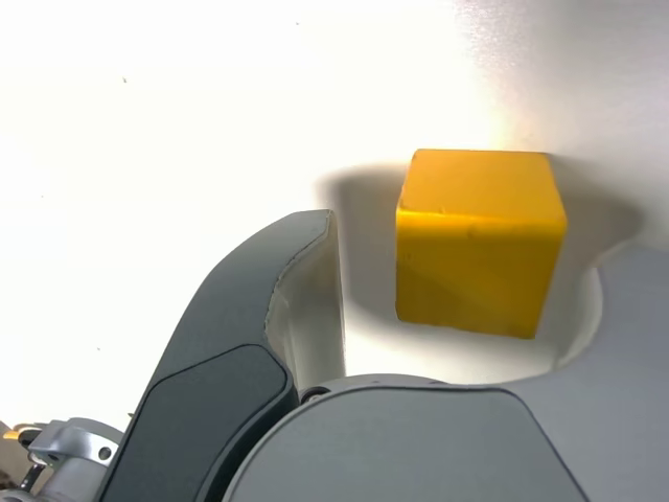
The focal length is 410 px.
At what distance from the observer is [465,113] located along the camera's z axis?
0.408 feet

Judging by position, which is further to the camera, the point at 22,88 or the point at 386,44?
the point at 22,88

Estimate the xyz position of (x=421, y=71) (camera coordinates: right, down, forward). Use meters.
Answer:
(0.027, -0.054, 0.121)

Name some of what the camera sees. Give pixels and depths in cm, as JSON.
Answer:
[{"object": "yellow cube", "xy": [477, 245], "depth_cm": 10.0}]

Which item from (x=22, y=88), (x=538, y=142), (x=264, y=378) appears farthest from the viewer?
(x=22, y=88)

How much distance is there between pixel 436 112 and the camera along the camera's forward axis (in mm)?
127

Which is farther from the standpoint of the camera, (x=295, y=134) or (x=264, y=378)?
(x=295, y=134)

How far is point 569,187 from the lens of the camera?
0.422 ft

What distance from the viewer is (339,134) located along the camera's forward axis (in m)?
0.140

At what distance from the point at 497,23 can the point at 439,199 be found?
0.051m

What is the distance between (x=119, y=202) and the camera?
19.1 centimetres

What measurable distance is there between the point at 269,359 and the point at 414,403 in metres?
0.027

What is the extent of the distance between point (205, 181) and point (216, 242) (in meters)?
0.031

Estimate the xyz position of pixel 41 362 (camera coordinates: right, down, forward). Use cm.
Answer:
(-23.6, 9.0, 32.8)

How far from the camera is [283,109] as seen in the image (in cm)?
14.0

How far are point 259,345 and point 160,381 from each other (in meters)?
0.018

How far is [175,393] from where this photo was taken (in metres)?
0.068

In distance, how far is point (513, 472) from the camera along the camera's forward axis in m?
0.048
